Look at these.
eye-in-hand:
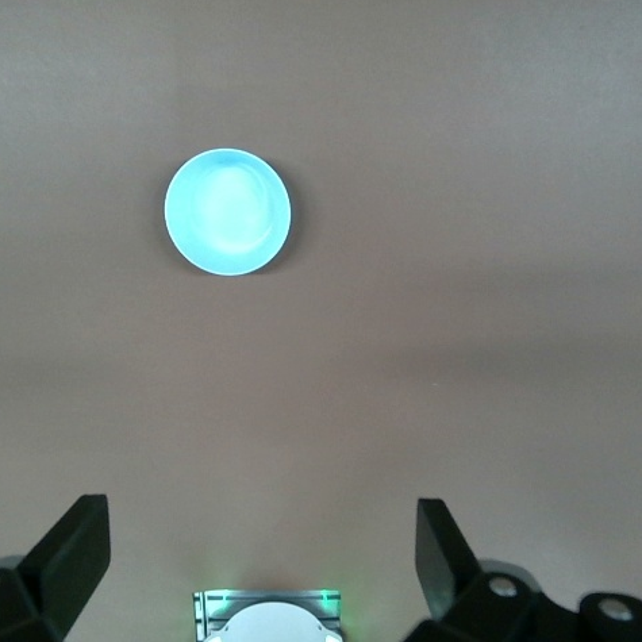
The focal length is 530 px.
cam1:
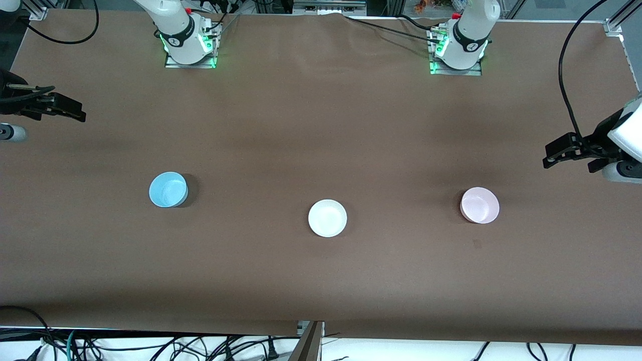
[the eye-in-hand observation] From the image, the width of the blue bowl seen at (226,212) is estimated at 12.5 centimeters.
